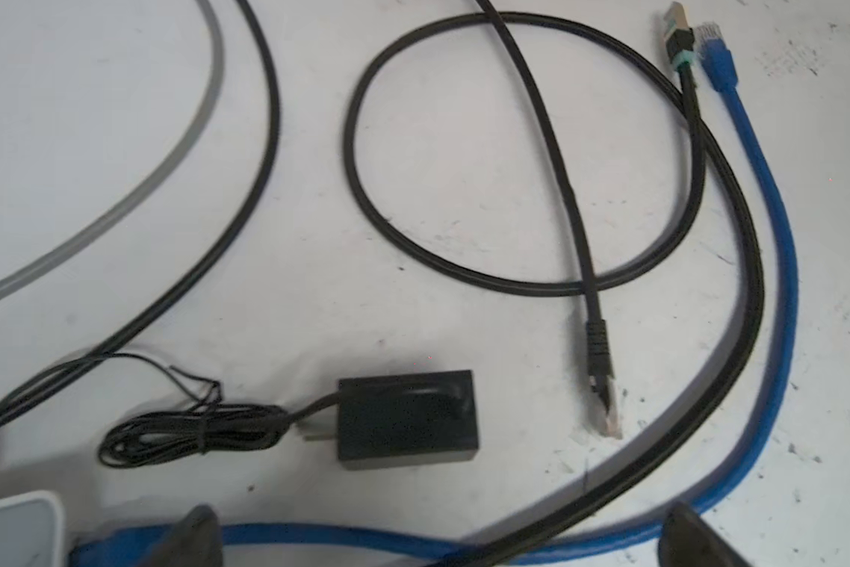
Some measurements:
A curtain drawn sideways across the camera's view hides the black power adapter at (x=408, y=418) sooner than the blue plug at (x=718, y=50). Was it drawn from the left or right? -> left
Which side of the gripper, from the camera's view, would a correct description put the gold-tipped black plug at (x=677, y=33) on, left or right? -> right
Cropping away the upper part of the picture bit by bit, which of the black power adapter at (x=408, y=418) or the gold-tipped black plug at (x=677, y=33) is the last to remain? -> the black power adapter
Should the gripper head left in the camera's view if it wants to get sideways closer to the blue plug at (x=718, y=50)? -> no
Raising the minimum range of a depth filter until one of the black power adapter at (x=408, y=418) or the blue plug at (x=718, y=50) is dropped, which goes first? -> the black power adapter
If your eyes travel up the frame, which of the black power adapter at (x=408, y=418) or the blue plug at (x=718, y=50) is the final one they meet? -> the blue plug
